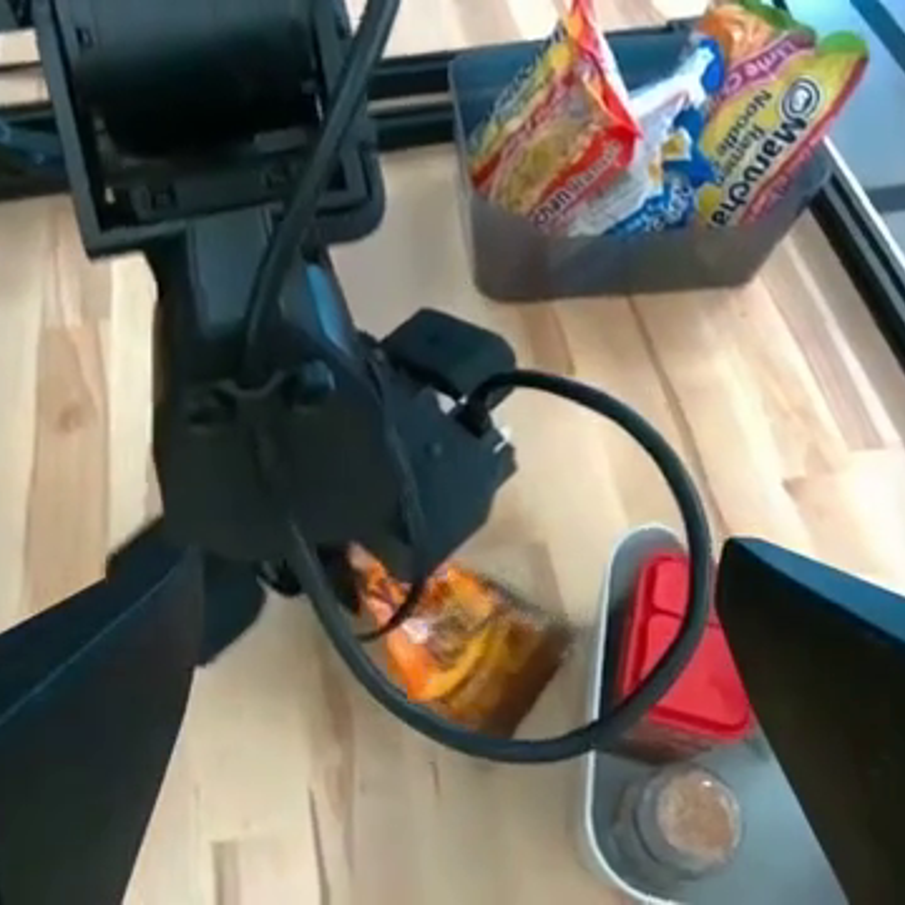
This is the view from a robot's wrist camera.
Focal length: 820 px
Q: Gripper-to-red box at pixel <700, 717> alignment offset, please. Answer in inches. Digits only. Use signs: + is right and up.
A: (3.7, -5.3)
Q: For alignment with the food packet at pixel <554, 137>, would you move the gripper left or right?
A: right
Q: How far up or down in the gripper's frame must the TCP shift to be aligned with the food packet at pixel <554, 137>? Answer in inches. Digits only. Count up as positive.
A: 2.3
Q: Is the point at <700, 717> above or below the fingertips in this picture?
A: below
